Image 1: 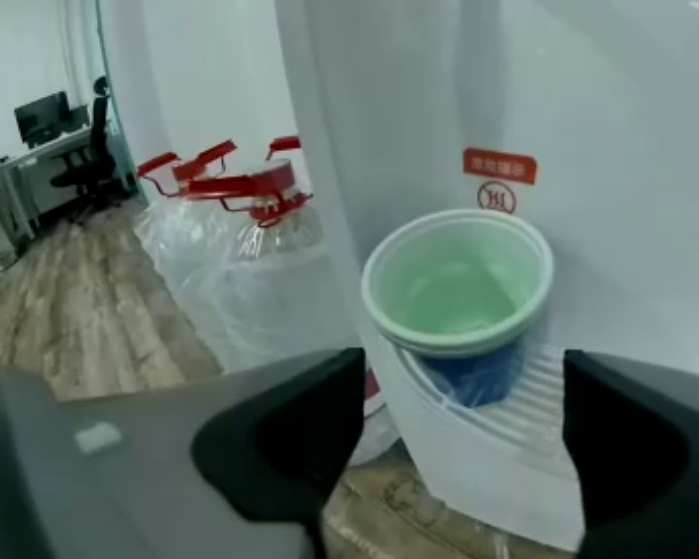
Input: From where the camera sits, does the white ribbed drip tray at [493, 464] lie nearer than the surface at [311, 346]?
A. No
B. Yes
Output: B. Yes
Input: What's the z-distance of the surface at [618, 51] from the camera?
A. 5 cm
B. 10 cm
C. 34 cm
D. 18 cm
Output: A. 5 cm
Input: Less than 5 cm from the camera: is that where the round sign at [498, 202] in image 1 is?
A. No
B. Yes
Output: A. No
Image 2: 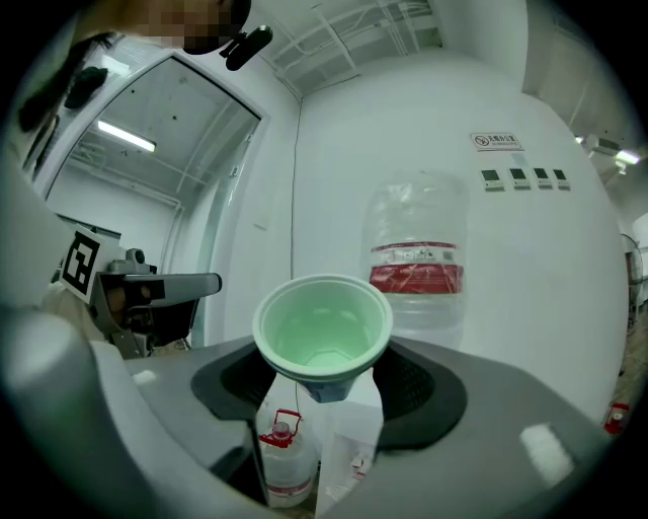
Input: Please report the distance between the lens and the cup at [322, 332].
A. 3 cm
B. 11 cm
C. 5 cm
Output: B. 11 cm
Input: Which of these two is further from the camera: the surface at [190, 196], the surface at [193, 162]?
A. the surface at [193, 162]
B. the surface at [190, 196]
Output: B. the surface at [190, 196]
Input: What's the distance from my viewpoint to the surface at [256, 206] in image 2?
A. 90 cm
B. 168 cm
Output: A. 90 cm
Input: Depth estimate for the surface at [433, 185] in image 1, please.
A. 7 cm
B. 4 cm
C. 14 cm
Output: C. 14 cm
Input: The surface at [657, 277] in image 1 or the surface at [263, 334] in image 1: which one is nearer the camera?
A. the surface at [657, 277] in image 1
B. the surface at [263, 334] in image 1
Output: A. the surface at [657, 277] in image 1
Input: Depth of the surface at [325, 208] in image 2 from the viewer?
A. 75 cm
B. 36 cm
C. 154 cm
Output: A. 75 cm
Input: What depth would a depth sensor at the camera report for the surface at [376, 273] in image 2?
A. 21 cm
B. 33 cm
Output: B. 33 cm
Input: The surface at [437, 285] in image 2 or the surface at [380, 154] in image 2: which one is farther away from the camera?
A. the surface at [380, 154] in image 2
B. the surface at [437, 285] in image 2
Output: A. the surface at [380, 154] in image 2
